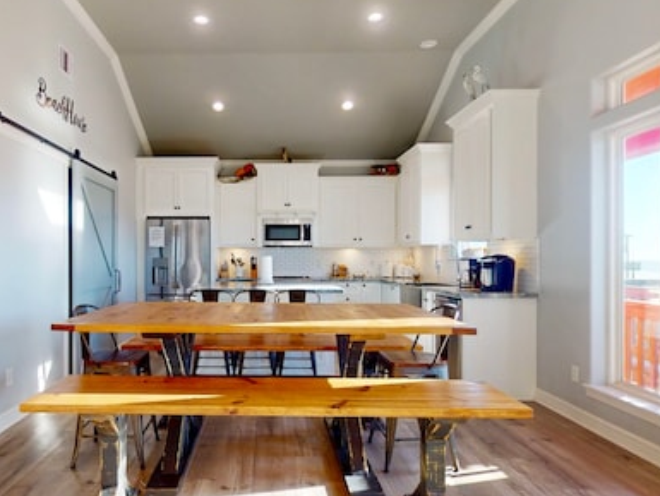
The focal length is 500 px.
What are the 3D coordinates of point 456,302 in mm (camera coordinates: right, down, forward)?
(1021, 458, 4379)

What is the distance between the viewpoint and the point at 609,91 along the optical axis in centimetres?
369

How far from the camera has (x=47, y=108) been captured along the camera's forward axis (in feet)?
12.3

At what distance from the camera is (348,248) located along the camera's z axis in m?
7.39

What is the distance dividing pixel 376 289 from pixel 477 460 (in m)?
4.09

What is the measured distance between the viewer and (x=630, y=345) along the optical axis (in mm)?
3575

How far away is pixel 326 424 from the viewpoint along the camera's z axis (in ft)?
11.0

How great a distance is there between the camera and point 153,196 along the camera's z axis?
6567 millimetres

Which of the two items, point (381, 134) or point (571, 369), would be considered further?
point (381, 134)

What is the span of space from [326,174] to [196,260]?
2319 mm

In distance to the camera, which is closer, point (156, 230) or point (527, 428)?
point (527, 428)

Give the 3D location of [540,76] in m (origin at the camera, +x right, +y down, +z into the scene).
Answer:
(1.62, -1.35, 4.30)

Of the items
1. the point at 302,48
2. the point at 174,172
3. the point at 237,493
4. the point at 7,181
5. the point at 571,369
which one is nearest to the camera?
the point at 237,493

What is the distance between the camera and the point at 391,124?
6958 millimetres

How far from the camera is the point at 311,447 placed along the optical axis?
303 centimetres

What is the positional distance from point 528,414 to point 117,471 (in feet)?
5.49

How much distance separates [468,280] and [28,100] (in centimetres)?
416

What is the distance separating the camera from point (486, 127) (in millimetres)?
4549

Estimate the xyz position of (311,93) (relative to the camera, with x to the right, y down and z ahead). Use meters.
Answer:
(-0.27, -1.93, 6.38)

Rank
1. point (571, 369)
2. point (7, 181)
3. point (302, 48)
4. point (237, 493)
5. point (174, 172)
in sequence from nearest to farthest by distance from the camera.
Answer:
point (237, 493)
point (7, 181)
point (571, 369)
point (302, 48)
point (174, 172)

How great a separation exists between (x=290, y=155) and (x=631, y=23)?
4.66 m

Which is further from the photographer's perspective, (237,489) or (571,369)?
(571,369)

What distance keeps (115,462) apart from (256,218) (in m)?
5.15
